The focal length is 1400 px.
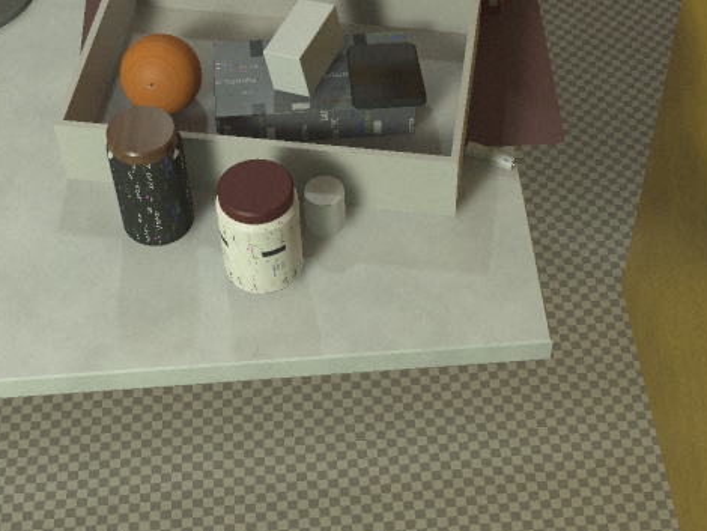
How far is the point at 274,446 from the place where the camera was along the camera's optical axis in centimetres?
219.8

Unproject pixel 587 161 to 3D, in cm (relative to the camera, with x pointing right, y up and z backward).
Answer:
(43.0, 19.1, -255.5)

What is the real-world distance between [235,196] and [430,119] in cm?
28.5

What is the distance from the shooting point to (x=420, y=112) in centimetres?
141.4

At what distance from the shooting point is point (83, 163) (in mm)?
1350

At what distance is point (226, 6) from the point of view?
59.27 inches

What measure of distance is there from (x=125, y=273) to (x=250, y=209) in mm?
170

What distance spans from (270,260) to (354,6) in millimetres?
370

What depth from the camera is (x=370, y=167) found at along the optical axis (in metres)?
1.295

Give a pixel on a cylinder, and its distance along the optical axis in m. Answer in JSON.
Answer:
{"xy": [324, 205], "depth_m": 1.285}

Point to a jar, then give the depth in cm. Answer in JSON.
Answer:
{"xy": [259, 226], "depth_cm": 120.4}

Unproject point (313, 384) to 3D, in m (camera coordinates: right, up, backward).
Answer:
(-0.064, -0.192, -2.268)

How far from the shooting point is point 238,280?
4.164 feet

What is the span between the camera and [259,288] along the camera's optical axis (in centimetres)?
126.7

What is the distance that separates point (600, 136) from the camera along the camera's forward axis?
2.594 meters
